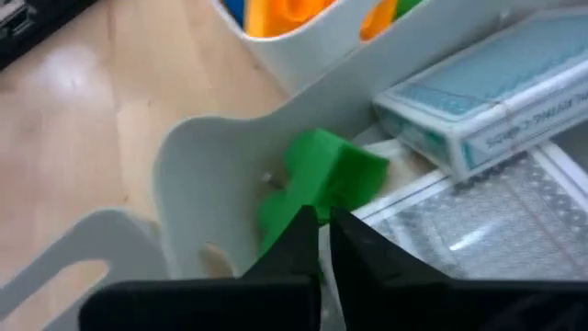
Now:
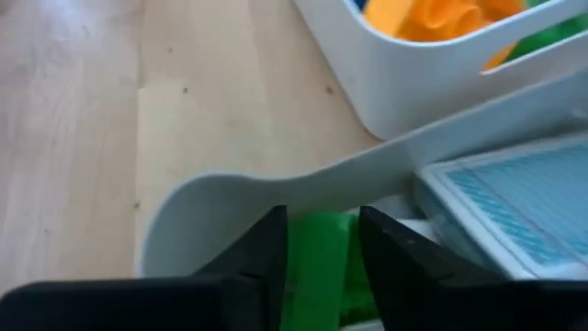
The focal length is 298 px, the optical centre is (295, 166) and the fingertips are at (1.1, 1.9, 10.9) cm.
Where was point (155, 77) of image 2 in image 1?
[127, 102]
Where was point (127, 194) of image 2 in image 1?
[118, 191]
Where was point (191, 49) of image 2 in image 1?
[150, 74]
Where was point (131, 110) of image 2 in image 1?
[113, 129]
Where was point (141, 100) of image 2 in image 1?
[119, 120]
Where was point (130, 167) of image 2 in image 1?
[117, 171]
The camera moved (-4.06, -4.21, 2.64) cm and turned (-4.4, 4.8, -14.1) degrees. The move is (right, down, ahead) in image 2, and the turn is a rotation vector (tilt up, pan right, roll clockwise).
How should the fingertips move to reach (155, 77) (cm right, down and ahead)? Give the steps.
In image 1: (127, 102)
Lens distortion: small
Corrected for the turn = (127, 102) rotated by (4.4, -4.8, 14.1) degrees = (113, 28)
Disparity in y = 28 - 77 = -49 px
Pixels from centre = 28 - 166 = -138 px
Depth = (focal length * move down - pixels from centre * move ahead) / disparity = (298 * (-4.21) - (-138) * 2.64) / (-49) = (-1254.58 - (-364.32)) / (-49) = -890.26 / (-49) = 18.2 cm
Right of the camera = (x - centre x) * depth / focal length = (155 - 295) * 18.2 / 298 = -8.6 cm
Down from the camera = (y - centre y) * depth / focal length = (77 - 166) * 18.2 / 298 = -5.4 cm
Offset = (right, down, depth) - fingertips = (-8.6, -5.4, 18.2) - (1.1, 1.9, 10.9) = (-9.7, -7.3, 7.3) cm
If I closed now, would that point be between the fingertips? no
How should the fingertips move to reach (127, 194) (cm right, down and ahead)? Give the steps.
In image 1: (118, 191)
Lens distortion: small
Corrected for the turn = (118, 191) rotated by (4.4, -4.8, 14.1) degrees = (84, 119)
Disparity in y = 119 - 194 = -75 px
Pixels from centre = 119 - 166 = -47 px
Depth = (focal length * move down - pixels from centre * move ahead) / disparity = (298 * (-4.21) - (-47) * 2.64) / (-75) = (-1254.58 - (-124.08)) / (-75) = -1130.5 / (-75) = 15.1 cm
Right of the camera = (x - centre x) * depth / focal length = (127 - 295) * 15.1 / 298 = -8.5 cm
Down from the camera = (y - centre y) * depth / focal length = (194 - 166) * 15.1 / 298 = 1.4 cm
Offset = (right, down, depth) - fingertips = (-8.5, 1.4, 15.1) - (1.1, 1.9, 10.9) = (-9.6, -0.5, 4.2) cm
If I closed now, would that point be between the fingertips? no
